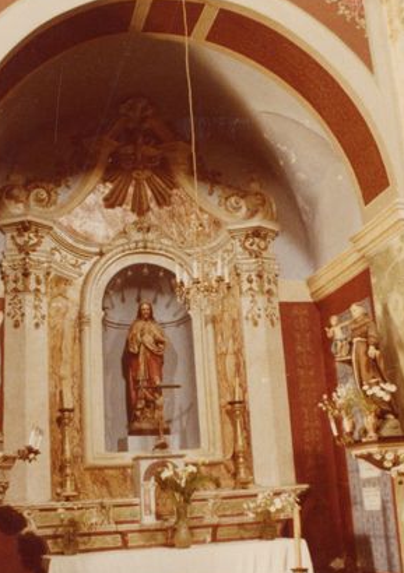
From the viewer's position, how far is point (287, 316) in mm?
8430

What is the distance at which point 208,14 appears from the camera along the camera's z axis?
694cm

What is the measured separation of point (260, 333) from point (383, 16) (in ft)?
10.7

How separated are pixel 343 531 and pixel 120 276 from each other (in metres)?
3.64

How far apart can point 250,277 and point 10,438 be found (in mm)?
3058

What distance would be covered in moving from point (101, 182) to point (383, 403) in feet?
13.6

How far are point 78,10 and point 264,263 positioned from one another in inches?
130

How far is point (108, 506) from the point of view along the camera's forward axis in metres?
6.99

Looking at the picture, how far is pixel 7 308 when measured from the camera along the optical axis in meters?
7.63

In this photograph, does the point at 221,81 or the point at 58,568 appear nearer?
the point at 58,568

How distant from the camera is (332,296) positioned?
8.06 meters

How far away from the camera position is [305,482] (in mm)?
7960

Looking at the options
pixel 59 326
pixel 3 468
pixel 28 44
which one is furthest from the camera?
pixel 59 326

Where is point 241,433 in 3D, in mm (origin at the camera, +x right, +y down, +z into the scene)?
(405, 1524, 7801)

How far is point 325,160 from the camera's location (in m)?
8.09

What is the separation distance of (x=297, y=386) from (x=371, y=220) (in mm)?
2283

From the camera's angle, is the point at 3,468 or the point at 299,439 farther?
the point at 299,439

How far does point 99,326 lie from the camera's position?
26.4ft

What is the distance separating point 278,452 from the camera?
7.85 metres

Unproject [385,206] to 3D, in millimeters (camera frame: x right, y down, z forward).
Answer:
(1543, -668, 6557)

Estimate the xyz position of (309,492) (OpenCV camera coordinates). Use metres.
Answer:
(1.13, 2.17, 7.89)

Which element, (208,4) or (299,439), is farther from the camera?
(299,439)

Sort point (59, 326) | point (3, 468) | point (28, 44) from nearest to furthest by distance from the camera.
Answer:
point (3, 468) < point (28, 44) < point (59, 326)
